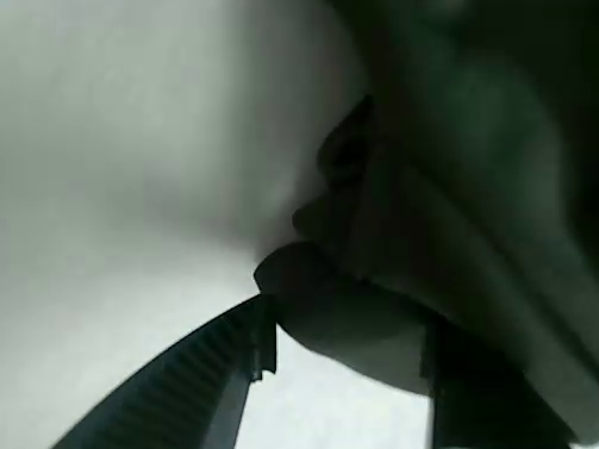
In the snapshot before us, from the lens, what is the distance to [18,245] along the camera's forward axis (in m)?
0.128

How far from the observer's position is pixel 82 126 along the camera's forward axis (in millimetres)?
127

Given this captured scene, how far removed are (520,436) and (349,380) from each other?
6.7 centimetres

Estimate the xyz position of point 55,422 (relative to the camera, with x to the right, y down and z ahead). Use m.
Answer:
(-0.062, 0.050, 0.136)

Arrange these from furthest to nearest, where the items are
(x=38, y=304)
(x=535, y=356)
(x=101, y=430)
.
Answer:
(x=38, y=304) > (x=535, y=356) > (x=101, y=430)

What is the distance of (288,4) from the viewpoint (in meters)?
0.130

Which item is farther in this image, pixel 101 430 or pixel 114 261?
pixel 114 261

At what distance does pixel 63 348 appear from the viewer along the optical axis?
0.133 meters

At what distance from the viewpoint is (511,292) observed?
0.110 meters

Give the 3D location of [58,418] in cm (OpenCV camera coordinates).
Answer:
(-6.1, 4.9, 13.6)

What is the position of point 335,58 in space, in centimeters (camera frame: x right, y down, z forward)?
(0.9, -4.1, 13.5)

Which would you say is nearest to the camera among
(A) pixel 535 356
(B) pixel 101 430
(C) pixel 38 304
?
(B) pixel 101 430

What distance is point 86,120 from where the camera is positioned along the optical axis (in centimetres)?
12.7

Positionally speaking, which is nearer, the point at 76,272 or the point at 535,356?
the point at 535,356

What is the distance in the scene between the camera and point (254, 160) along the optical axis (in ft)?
0.443

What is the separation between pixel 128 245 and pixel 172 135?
0.029m

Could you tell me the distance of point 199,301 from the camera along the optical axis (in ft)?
0.451

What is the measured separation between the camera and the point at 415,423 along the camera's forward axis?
6.08 inches

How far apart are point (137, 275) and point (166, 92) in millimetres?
45

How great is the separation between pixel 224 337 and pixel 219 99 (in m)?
0.057

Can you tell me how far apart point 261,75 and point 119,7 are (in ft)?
0.114

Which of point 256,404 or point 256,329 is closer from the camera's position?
point 256,329

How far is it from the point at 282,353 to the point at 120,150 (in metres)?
0.066
